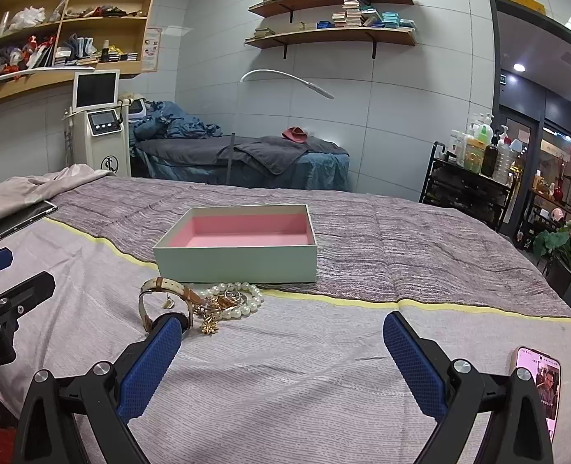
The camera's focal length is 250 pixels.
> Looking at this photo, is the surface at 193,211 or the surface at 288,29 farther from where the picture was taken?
surface at 288,29
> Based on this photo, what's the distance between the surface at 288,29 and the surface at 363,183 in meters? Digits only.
1.206
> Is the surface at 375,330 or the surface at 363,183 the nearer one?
surface at 375,330
